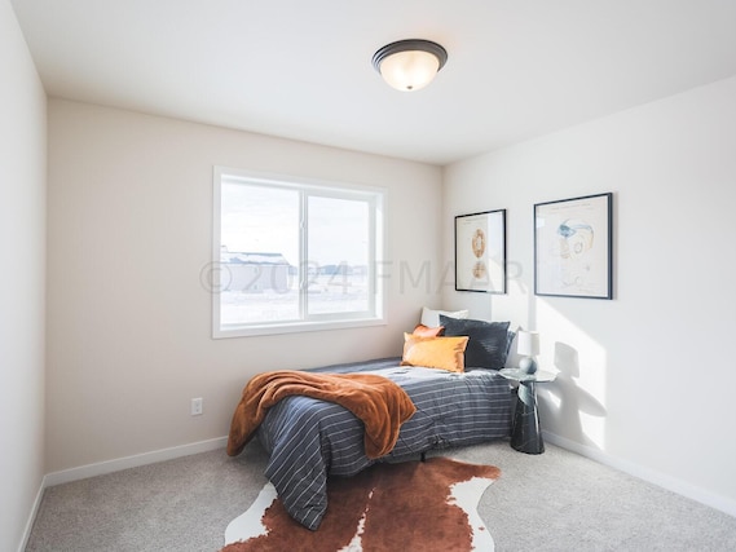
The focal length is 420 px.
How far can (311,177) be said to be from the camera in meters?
3.74

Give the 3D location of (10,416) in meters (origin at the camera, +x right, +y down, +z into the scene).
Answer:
(-1.59, 0.63, 1.87)

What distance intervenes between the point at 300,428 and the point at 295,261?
5.63ft

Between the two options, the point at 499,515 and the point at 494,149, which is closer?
the point at 499,515

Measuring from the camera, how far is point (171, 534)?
2.19m

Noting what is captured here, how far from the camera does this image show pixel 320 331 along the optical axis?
12.4 feet

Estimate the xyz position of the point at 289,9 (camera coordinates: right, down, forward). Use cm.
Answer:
(-35, -117, 186)

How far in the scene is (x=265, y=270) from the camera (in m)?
3.64

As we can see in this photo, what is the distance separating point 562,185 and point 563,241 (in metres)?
0.44

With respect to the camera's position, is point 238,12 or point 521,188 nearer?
point 238,12

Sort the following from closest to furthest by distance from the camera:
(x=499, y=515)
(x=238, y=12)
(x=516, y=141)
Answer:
(x=238, y=12)
(x=499, y=515)
(x=516, y=141)

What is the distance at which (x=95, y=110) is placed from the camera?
2840 millimetres

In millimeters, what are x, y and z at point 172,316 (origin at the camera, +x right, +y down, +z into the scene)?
(-1443, 296, 3113)

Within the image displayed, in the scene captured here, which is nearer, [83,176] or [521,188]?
[83,176]

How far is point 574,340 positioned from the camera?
129 inches

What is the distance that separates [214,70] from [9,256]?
1.41 metres

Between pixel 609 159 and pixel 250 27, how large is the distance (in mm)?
2541

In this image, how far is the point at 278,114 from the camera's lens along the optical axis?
3.05 m

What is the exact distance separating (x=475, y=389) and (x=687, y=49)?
243cm

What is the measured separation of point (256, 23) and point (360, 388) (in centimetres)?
210

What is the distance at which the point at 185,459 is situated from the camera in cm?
308

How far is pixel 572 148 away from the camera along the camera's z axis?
3.30 m

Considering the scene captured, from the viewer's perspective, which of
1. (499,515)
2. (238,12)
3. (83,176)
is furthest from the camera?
(83,176)
